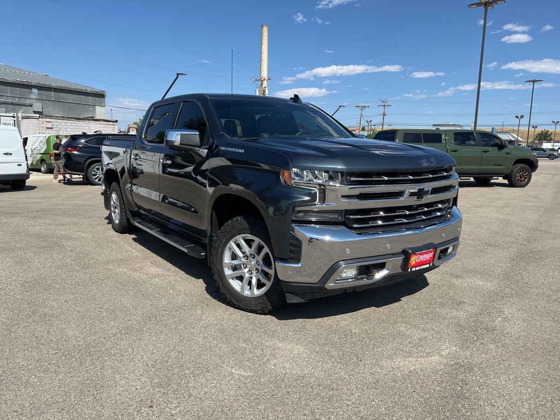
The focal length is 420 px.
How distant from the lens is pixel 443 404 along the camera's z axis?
2404 mm

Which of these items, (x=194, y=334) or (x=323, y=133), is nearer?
(x=194, y=334)

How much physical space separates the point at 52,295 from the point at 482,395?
12.2 feet

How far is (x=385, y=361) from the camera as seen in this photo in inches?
113

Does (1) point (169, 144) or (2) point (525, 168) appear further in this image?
(2) point (525, 168)

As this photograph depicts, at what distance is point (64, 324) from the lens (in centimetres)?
338

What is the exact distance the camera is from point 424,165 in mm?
3424

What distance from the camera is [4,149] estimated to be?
1198 centimetres

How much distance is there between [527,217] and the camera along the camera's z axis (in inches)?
339

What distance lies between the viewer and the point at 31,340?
3.11 meters

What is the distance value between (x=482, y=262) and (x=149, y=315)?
4.01 metres

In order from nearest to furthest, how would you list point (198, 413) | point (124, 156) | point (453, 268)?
1. point (198, 413)
2. point (453, 268)
3. point (124, 156)

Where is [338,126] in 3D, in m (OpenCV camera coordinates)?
(0.69, -0.98, 4.93)

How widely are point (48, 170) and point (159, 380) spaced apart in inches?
795

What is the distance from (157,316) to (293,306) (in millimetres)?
1190

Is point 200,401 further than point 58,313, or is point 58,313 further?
point 58,313

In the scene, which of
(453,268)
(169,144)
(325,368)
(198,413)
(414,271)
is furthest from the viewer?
(453,268)

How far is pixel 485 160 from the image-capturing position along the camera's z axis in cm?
1410

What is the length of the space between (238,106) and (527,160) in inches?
529

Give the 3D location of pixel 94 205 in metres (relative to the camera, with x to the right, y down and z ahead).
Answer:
(-4.35, -0.11, 9.82)

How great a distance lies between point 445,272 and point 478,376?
2254mm

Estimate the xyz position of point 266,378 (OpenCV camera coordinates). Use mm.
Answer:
(-84, 1062, 2641)

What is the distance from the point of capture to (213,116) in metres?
4.15
